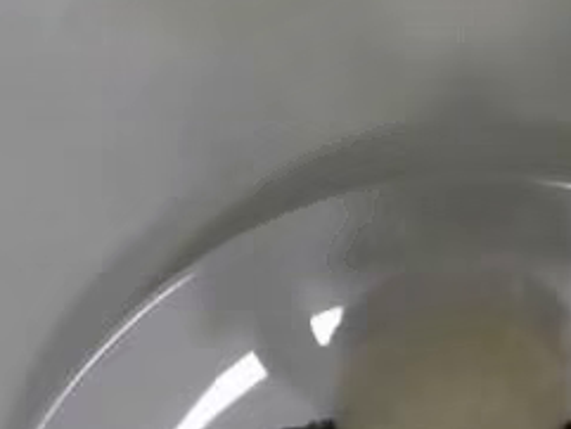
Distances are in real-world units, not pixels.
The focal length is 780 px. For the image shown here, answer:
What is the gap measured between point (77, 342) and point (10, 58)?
0.316ft

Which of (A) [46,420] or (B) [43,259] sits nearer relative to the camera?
(A) [46,420]

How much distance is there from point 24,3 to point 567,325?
0.677ft

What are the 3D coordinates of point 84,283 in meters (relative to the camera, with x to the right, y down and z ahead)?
(-0.064, 0.023, 0.265)

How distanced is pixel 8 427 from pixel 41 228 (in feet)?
0.213

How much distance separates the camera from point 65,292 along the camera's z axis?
0.872ft

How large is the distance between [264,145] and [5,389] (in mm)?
115

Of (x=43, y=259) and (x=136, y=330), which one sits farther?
(x=43, y=259)

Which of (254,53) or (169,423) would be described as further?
(254,53)

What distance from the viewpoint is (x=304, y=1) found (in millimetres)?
265

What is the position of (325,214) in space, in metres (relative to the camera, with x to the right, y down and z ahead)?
(0.013, 0.000, 0.228)

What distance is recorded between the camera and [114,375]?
9.24 inches

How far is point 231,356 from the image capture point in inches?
9.37

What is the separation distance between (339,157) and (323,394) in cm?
7.7

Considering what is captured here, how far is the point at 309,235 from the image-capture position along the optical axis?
230 millimetres

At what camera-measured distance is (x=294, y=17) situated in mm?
265

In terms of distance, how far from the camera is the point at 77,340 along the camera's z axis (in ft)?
0.865

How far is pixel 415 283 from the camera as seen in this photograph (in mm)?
233

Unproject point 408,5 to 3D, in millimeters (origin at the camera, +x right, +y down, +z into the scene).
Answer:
(42, -70, 261)

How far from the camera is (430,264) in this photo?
23.1cm

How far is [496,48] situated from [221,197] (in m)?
0.104
